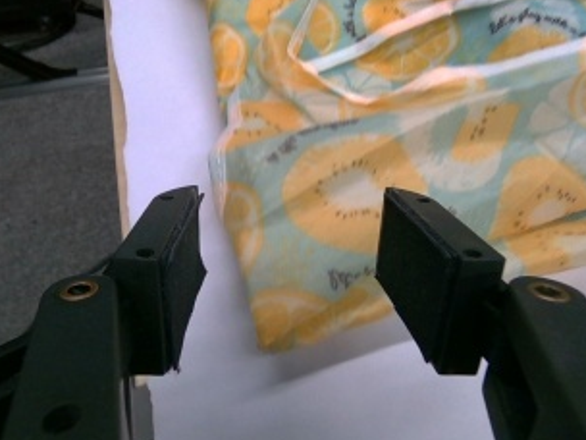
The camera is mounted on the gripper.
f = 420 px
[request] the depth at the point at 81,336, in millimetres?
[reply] 59 mm
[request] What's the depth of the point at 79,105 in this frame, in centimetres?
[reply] 117.9 cm
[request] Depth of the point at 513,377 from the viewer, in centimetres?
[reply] 7.1 cm
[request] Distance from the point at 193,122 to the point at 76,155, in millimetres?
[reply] 1009 mm
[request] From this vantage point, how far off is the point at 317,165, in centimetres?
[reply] 15.3 cm
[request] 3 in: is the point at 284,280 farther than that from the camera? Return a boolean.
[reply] true
